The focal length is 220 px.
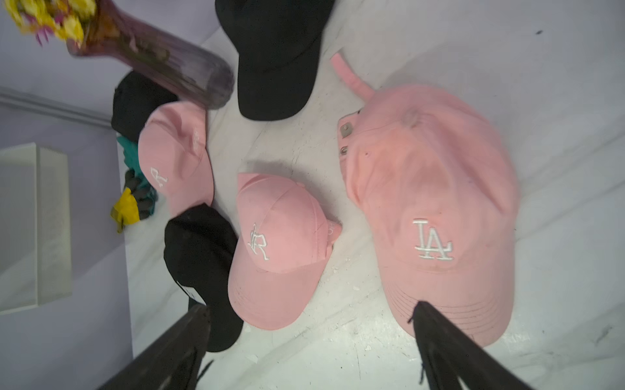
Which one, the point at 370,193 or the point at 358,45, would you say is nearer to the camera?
the point at 370,193

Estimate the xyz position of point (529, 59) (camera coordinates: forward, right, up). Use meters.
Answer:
(0.229, 0.232, 0.128)

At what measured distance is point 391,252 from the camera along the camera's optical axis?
245 mm

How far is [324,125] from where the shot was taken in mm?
345

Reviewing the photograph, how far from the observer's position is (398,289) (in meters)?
0.25

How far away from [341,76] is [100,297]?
83.4 cm

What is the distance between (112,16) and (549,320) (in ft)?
1.96

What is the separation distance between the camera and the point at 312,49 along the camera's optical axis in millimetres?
350

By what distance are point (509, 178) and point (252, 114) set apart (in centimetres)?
36.9

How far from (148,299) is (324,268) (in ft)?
1.80

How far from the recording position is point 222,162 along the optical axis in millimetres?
463

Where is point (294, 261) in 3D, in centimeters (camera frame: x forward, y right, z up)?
(29.4, -1.9, -8.8)

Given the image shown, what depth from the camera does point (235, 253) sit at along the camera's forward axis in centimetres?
38.4

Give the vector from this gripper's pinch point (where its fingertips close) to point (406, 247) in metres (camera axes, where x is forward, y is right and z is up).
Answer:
(0.128, 0.099, -0.003)

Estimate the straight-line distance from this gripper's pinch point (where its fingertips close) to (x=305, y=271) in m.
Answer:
0.24

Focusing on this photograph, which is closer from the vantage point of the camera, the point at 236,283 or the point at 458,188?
the point at 458,188

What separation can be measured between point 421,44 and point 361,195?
0.20 meters

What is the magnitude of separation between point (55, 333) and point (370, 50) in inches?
36.07

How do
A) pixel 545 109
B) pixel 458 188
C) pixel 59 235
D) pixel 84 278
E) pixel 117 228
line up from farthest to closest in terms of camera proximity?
pixel 117 228 → pixel 84 278 → pixel 59 235 → pixel 545 109 → pixel 458 188

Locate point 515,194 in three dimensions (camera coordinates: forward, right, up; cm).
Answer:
(19.2, 18.2, -0.3)

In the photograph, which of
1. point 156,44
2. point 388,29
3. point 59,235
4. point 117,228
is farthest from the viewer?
point 117,228

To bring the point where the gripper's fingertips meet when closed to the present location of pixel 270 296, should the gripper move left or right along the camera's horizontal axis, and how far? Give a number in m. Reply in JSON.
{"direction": "left", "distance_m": 0.058}

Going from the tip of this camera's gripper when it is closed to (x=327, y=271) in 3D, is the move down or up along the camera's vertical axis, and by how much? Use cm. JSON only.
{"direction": "down", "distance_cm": 6.5}

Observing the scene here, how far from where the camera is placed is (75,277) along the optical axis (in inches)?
23.29

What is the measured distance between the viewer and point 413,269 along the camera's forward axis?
0.747 ft

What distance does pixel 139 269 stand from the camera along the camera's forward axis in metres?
0.62

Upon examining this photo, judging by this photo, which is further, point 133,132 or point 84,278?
point 84,278
